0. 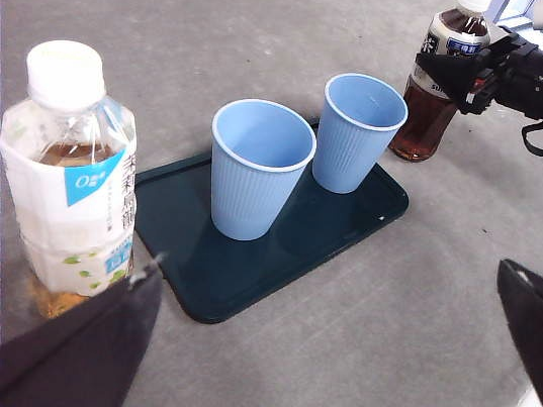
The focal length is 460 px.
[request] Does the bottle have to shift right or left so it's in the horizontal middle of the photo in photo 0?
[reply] Right.
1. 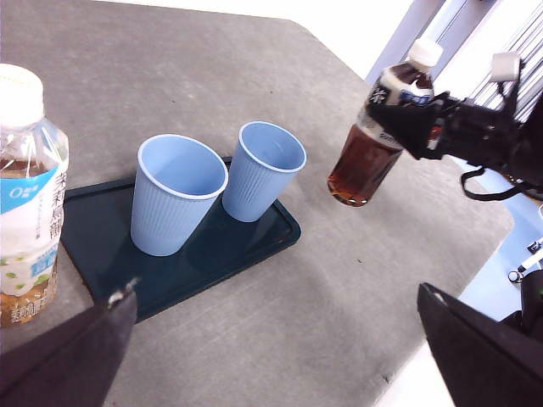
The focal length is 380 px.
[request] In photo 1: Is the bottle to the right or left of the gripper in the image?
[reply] Left.
